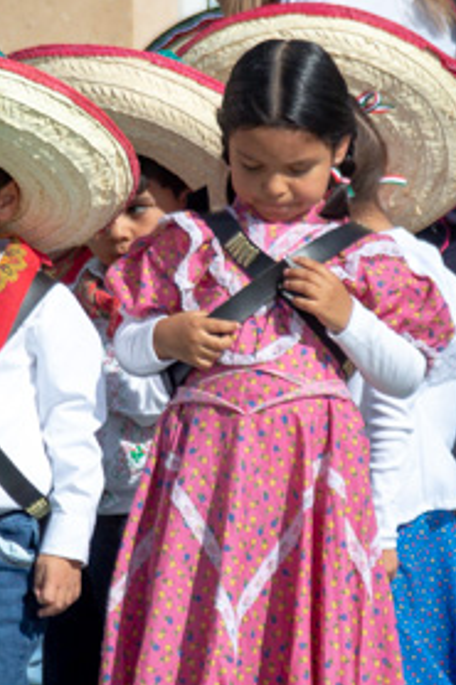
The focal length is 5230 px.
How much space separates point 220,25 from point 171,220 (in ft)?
2.74

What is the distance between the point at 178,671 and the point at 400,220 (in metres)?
1.49

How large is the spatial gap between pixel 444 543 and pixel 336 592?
1.11m

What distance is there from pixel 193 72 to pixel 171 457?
1.00 m

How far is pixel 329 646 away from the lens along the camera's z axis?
29.9ft

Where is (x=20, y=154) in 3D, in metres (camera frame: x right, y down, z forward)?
(-0.37, -0.33, 9.30)

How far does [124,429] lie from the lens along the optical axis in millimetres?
10115

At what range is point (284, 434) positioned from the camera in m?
9.27

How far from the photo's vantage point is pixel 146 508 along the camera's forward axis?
31.0 ft

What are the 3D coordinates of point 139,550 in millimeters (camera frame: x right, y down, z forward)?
(-160, 375, 9423)

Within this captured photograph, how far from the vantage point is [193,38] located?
10495 millimetres

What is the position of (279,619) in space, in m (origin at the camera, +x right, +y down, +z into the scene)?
(0.09, 0.49, 9.24)

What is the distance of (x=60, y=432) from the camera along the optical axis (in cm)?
924

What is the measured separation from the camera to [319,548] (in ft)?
30.3

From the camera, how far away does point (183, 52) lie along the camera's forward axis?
34.3 feet

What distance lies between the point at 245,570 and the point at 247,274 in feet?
1.75

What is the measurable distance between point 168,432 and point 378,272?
1.56 ft

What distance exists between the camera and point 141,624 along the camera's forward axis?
30.9ft
